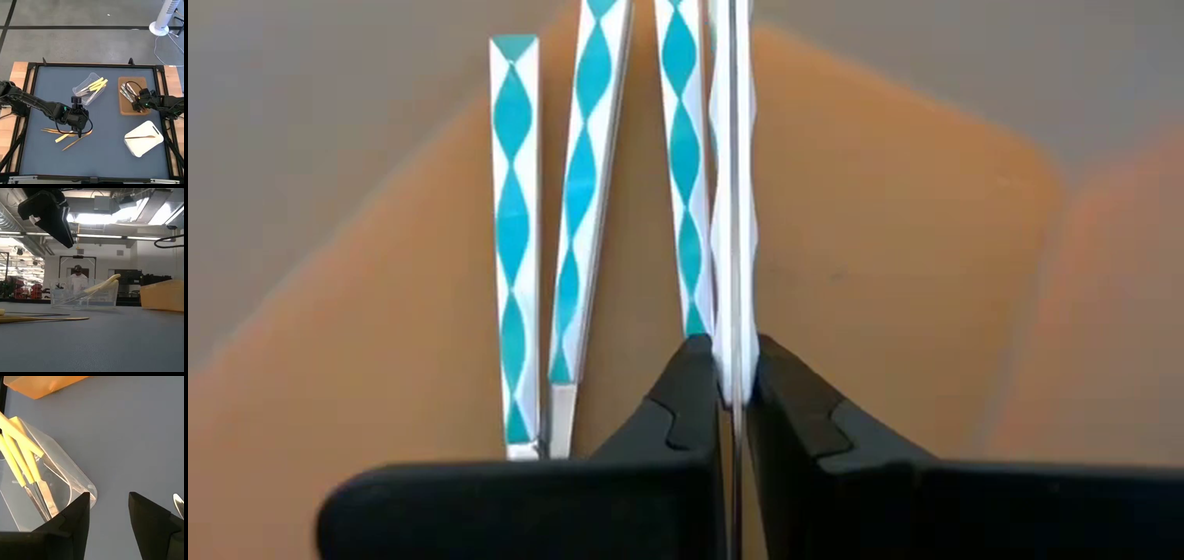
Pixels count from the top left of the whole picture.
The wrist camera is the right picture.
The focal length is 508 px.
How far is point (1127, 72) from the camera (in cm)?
15.4
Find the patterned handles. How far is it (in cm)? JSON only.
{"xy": [513, 234], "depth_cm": 13.3}
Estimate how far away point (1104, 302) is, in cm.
12.8
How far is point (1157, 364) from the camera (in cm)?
12.2
